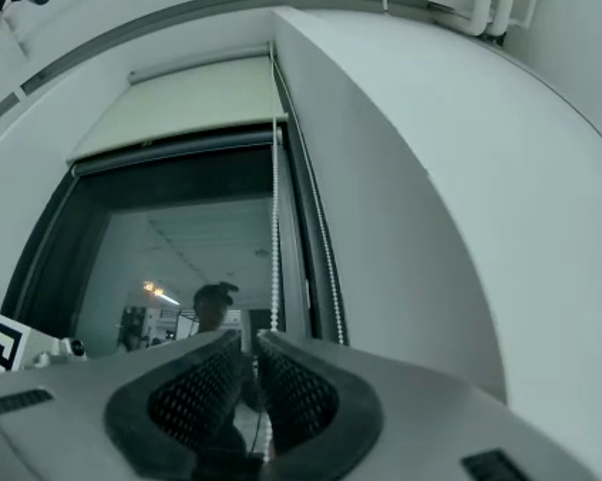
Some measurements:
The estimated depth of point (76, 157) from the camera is 0.440m.
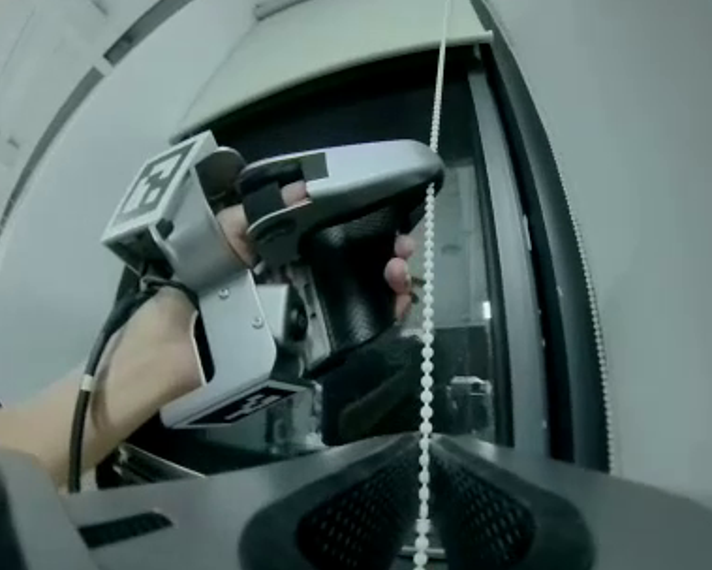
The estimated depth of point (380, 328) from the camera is 0.165m.
